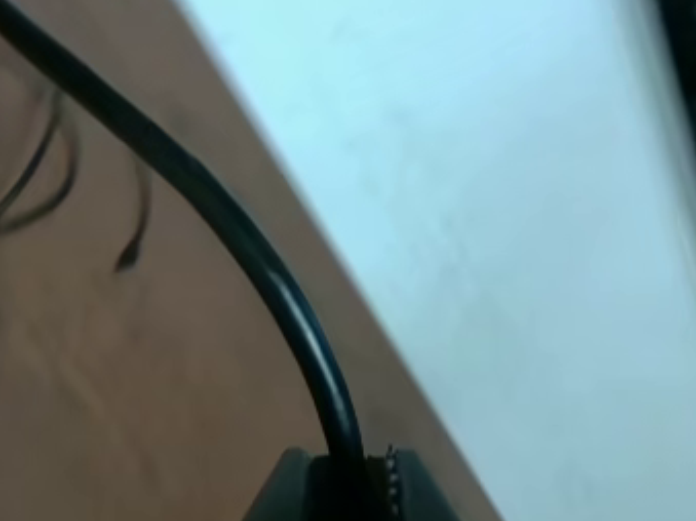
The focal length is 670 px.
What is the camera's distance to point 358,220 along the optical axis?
73.2cm

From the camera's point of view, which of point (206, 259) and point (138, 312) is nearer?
point (138, 312)

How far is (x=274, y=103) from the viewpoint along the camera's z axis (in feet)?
2.178

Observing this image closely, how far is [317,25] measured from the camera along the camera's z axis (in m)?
0.605

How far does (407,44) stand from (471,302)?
31.0 centimetres

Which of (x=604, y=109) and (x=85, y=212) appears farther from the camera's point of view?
(x=604, y=109)

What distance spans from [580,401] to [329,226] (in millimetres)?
384

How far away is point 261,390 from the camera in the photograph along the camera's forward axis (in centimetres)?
61.4

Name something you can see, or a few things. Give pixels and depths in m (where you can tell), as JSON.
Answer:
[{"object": "white strip", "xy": [514, 189], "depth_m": 0.664}, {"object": "thin black cable", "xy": [206, 208]}]

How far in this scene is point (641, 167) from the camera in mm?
619

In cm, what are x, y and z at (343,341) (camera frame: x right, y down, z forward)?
(-0.5, 9.0, 75.0)

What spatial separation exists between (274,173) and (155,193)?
0.176 metres

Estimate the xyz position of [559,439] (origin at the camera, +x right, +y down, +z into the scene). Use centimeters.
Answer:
(27.9, 23.7, 88.0)

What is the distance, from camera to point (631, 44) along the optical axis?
556 millimetres

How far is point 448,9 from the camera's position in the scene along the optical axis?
22.42 inches

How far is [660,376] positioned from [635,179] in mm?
272

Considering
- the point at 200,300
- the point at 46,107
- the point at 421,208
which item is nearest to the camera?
the point at 46,107

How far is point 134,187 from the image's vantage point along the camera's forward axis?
20.95 inches
